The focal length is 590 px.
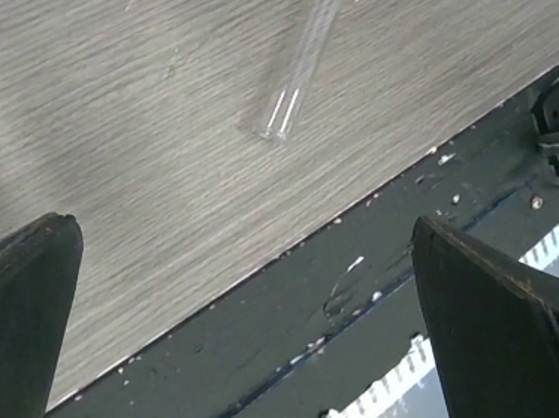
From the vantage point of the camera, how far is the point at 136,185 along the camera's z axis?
28.4cm

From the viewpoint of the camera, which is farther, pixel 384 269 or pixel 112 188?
pixel 384 269

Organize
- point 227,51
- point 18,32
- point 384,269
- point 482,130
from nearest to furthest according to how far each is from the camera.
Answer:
point 18,32
point 227,51
point 384,269
point 482,130

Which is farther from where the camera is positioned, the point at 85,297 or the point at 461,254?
the point at 85,297

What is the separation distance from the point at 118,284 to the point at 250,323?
0.08 metres

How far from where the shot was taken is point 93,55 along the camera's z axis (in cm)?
26.6

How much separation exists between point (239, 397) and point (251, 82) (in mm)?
171

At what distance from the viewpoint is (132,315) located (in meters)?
0.29

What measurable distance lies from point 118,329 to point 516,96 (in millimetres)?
305

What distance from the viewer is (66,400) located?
281 mm

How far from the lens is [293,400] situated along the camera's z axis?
343 millimetres

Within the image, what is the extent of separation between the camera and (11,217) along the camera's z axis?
10.15 inches

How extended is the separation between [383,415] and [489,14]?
27.1 centimetres

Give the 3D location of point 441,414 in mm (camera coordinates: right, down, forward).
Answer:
(107, 136, 405)

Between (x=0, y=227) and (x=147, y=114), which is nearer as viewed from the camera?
(x=0, y=227)

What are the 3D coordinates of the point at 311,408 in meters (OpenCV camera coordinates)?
(0.018, 0.115, 0.350)

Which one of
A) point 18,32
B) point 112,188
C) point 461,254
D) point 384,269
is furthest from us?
point 384,269

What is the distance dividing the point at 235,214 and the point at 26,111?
11.6cm

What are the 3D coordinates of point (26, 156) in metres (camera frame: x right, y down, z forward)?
(-0.114, -0.024, 0.257)

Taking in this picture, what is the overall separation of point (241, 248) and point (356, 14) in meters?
0.15

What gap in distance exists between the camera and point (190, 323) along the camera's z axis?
0.31 meters

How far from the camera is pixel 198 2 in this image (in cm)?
28.8

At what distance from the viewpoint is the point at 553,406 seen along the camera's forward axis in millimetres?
85
